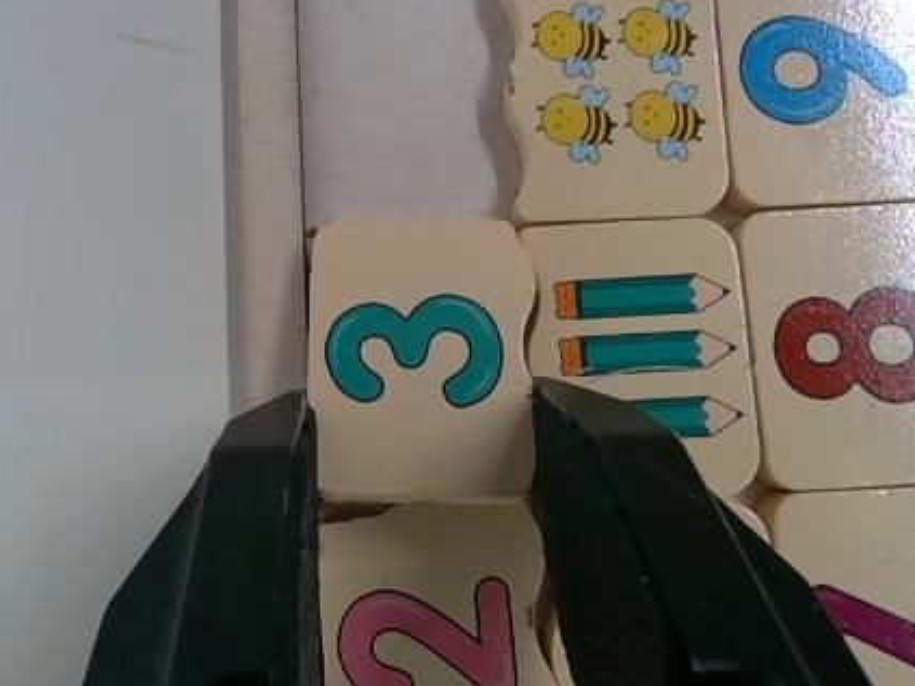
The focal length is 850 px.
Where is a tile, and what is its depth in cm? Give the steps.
Location: (868, 388)
Endpoints: (850, 209), (879, 486)
Apparent size = √((879 − 850)² + (486 − 209)²) = 279 px
True size ≈ 3.5 cm
Distance from the camera = focal length × true size / apparent size = 850 × 3.5 / 279 = 10.7 cm
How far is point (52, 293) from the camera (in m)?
0.12
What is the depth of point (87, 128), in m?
0.12
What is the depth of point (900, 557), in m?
0.10
